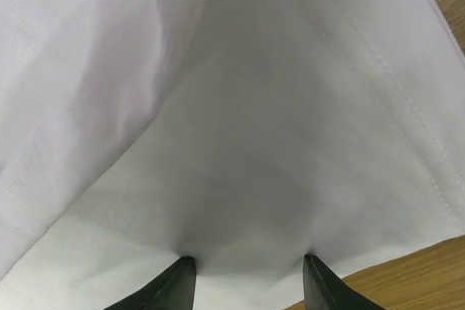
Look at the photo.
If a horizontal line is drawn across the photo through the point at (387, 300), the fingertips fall above it.
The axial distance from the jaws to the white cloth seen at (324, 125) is 0.3 in.
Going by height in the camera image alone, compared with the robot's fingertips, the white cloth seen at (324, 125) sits higher.
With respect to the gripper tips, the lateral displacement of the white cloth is 0.9 in to the right.
